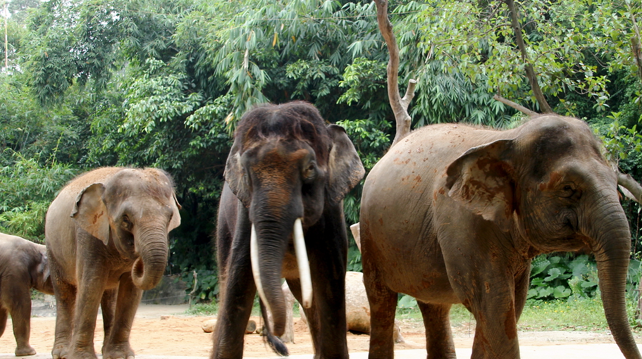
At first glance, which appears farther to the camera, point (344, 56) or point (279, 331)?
point (344, 56)

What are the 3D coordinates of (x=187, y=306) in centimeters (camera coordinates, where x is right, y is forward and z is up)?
(-349, 1785, -331)

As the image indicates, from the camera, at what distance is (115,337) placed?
6.60 meters

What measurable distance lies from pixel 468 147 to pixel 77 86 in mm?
22347

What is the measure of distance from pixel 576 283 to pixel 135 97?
11.1 meters

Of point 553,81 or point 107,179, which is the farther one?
point 553,81

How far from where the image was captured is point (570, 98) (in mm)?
15450

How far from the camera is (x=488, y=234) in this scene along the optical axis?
360cm

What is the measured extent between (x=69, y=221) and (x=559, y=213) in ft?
16.8

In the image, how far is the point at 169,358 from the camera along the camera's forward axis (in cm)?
679

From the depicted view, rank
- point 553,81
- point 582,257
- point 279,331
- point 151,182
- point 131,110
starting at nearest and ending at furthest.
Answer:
point 279,331 → point 151,182 → point 553,81 → point 582,257 → point 131,110

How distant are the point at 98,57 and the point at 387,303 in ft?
58.8

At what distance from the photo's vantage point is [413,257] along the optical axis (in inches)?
166

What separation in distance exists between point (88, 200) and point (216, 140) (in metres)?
10.5

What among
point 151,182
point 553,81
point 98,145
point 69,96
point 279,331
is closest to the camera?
point 279,331

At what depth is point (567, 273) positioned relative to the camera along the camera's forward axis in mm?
14121

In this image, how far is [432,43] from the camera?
988 centimetres

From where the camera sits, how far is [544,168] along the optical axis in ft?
11.4

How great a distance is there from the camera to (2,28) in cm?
3361

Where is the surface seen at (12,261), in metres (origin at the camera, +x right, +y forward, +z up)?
(-3.27, 7.30, -0.87)

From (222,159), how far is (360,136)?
523 cm

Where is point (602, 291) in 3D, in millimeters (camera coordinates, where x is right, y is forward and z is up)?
(1337, 3190, -532)

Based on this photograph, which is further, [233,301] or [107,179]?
[107,179]
